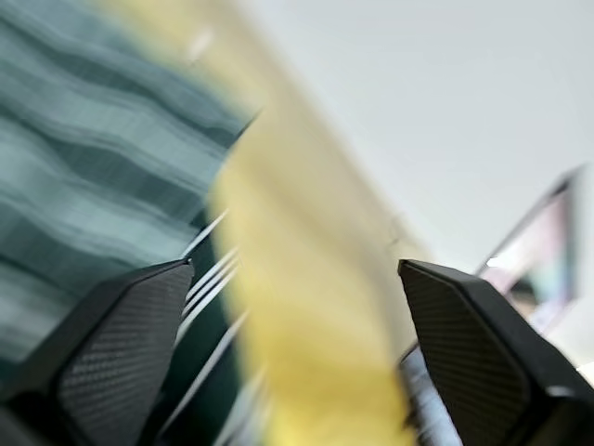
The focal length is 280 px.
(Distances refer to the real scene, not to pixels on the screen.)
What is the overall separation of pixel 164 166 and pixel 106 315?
14.1 cm

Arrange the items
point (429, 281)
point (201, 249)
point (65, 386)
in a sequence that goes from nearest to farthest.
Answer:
point (65, 386) → point (429, 281) → point (201, 249)

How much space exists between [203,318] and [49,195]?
0.09 metres

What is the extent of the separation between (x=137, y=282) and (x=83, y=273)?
6.4 centimetres

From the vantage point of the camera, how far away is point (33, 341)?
0.299 ft

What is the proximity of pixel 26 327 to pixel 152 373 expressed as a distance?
0.05m

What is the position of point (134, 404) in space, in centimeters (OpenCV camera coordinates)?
(-3.9, 3.9, 6.7)

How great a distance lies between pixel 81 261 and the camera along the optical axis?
4.50 inches

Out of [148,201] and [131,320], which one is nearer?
[131,320]

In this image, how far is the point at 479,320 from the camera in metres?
0.06

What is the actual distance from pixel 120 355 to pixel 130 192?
112 mm

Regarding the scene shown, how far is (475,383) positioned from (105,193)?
16.3 centimetres

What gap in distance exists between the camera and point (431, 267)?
8.5 centimetres

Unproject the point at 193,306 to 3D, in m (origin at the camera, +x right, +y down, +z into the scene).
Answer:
(-0.053, 0.034, 0.143)

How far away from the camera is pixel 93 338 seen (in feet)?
0.18

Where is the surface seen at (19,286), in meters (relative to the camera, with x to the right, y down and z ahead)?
(-0.095, 0.016, 0.095)

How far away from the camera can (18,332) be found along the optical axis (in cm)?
8.9

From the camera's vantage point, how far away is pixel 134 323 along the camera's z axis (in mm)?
67

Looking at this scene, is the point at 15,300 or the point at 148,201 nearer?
the point at 15,300

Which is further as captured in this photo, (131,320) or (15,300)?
(15,300)

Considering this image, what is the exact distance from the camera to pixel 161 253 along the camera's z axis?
14.5 centimetres

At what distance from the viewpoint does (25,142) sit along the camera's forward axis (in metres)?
0.12

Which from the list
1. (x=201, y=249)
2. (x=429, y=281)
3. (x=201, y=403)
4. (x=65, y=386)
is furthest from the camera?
(x=201, y=249)
